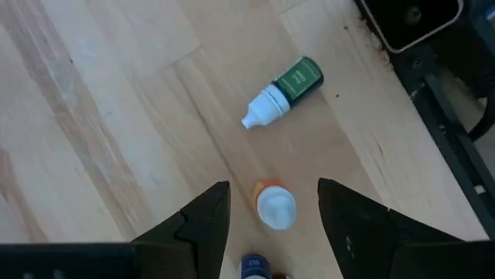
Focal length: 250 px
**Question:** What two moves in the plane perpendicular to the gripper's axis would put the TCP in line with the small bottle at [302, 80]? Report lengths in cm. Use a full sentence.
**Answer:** To center the small bottle at [302, 80] on the tool axis, the gripper moves 1.6cm to the right and 4.2cm up.

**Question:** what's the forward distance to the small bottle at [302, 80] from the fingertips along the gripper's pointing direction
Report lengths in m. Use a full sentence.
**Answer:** Counting only the direction the gripper points, the small bottle at [302, 80] is ahead of the jaw tips by 0.033m.

